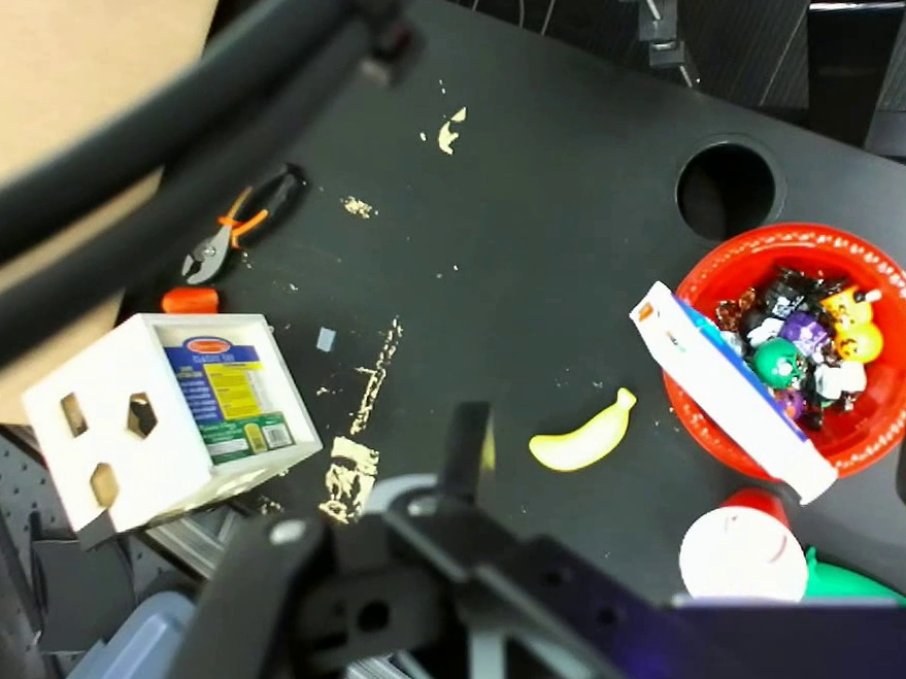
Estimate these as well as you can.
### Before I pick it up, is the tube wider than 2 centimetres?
yep

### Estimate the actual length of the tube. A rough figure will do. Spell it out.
seventeen centimetres

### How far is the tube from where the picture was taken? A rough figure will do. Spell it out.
fifty centimetres

